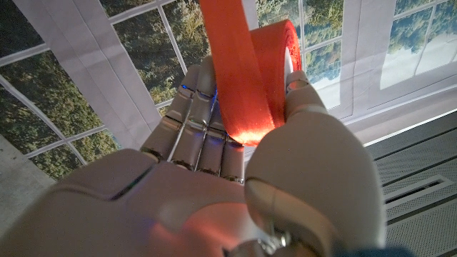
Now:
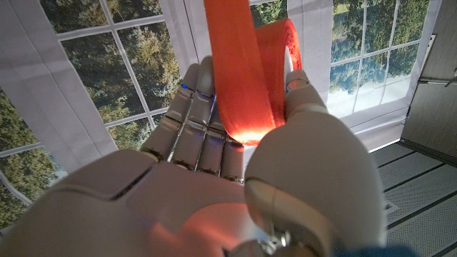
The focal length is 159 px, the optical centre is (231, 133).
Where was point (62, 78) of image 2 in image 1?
[117, 63]
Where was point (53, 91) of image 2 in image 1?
[111, 76]
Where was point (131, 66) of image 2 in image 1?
[177, 43]
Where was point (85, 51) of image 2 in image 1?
[135, 33]
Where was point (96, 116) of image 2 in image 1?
[148, 98]
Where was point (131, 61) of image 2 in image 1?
[177, 38]
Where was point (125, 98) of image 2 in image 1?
[172, 77]
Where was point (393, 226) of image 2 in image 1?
[443, 203]
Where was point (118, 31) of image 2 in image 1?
[164, 7]
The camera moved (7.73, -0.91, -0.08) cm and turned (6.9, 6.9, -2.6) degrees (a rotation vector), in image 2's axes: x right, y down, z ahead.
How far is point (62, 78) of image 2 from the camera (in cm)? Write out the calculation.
Same point in image 1: (117, 63)
Lens distortion: small, but non-square pixels can throw off triangulation
Depth: about 37.8 cm
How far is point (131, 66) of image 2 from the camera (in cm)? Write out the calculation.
Same point in image 1: (177, 43)
Lens distortion: small, but non-square pixels can throw off triangulation
Depth: about 40.2 cm
